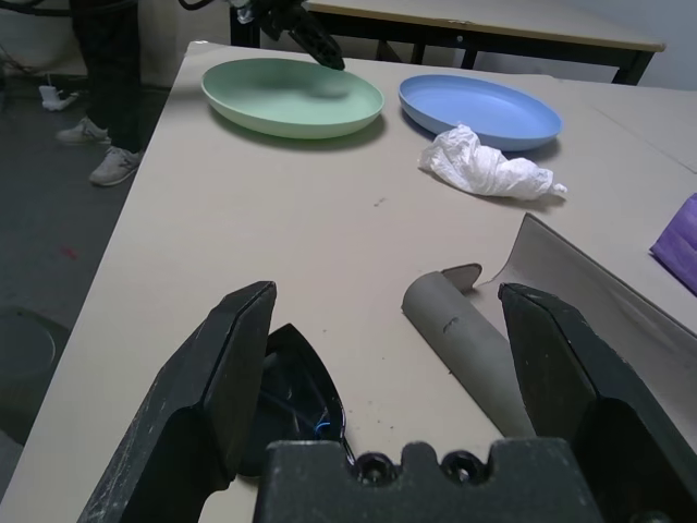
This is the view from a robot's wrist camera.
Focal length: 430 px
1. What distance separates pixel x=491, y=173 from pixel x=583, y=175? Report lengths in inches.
about 5.8 in
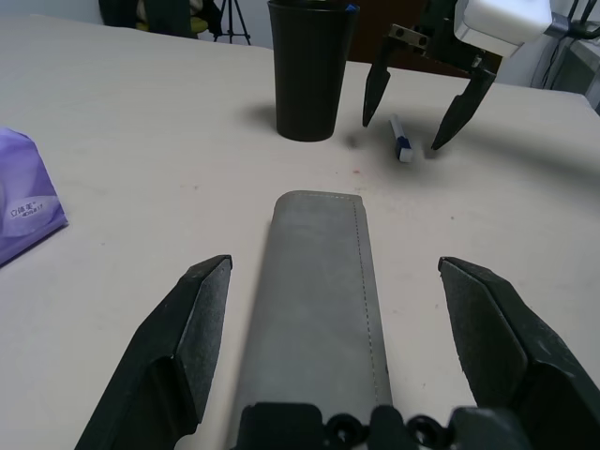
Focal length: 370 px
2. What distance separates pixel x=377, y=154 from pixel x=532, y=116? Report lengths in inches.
about 10.2 in
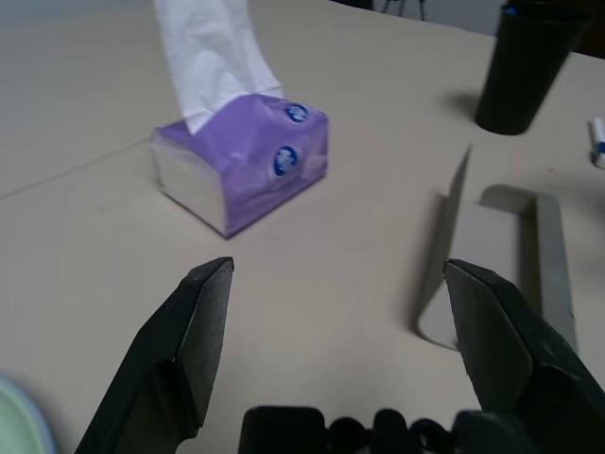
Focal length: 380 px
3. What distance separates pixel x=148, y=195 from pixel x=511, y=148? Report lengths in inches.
about 14.5 in
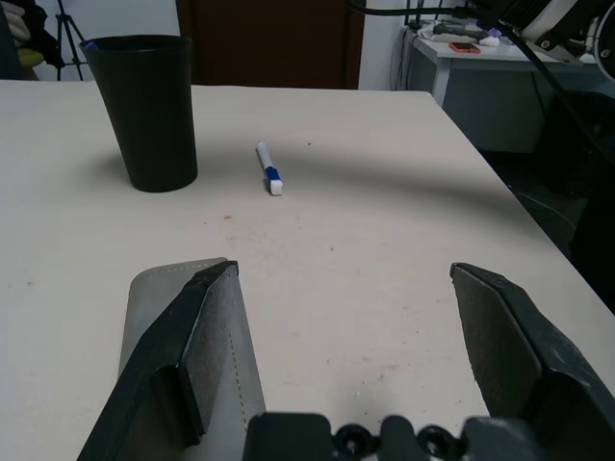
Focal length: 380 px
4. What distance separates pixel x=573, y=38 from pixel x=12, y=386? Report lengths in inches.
about 14.6 in
